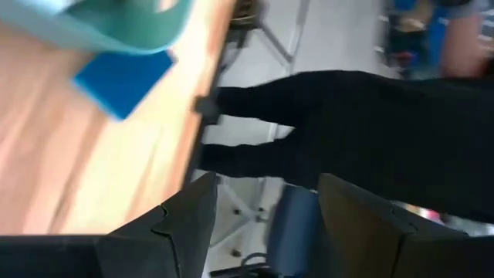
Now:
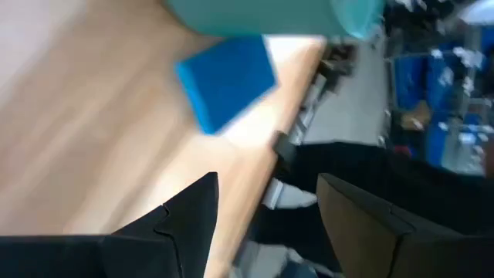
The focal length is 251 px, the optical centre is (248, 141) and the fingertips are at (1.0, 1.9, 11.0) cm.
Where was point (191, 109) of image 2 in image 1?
[97, 108]
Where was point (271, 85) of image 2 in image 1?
[169, 65]
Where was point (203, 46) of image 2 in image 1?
[88, 59]
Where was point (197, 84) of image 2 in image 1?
[95, 89]
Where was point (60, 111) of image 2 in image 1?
out of view
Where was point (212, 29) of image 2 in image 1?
[84, 48]
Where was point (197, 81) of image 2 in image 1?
[94, 87]
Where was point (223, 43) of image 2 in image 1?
[103, 55]
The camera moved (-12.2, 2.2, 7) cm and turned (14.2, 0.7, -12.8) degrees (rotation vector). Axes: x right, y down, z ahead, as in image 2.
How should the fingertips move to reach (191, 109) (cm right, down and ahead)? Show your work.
In image 1: (97, 108)
Lens distortion: small
Corrected for the turn = (97, 108) rotated by (-14.2, -0.7, 12.8) degrees = (100, 137)
Shift in x = 100 - 191 = -91 px
Pixels from centre = 100 - 248 = -148 px
Depth = (focal length · move right - pixels from centre · move ahead) / shift = (251 · (-12.2) - (-148) · 7) / (-91) = (-3062.2 - (-1036)) / (-91) = -2026.2 / (-91) = 22.3 cm
Right of the camera = (x - centre x) · depth / focal length = (191 - 248) · 22.3 / 251 = -5.1 cm
Down from the camera = (y - centre y) · depth / focal length = (109 - 141) · 22.3 / 251 = -2.8 cm
From the fingertips = (right, down, depth) - fingertips = (-5.1, -2.8, 22.3) - (1.0, 1.9, 11.0) = (-6.1, -4.7, 11.3) cm
Between the fingers? no
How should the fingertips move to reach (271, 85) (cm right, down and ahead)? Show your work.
In image 1: (169, 65)
Lens distortion: small
Corrected for the turn = (169, 65) rotated by (-14.2, -0.7, 12.8) degrees = (181, 114)
Shift in x = 181 - 271 = -90 px
Pixels from centre = 181 - 248 = -67 px
Depth = (focal length · move right - pixels from centre · move ahead) / shift = (251 · (-12.2) - (-67) · 7) / (-90) = (-3062.2 - (-469)) / (-90) = -2593.2 / (-90) = 28.8 cm
Right of the camera = (x - centre x) · depth / focal length = (271 - 248) · 28.8 / 251 = 2.6 cm
Down from the camera = (y - centre y) · depth / focal length = (85 - 141) · 28.8 / 251 = -6.4 cm
From the fingertips = (right, down, depth) - fingertips = (2.6, -6.4, 28.8) - (1.0, 1.9, 11.0) = (1.6, -8.3, 17.8) cm
Between the fingers? no
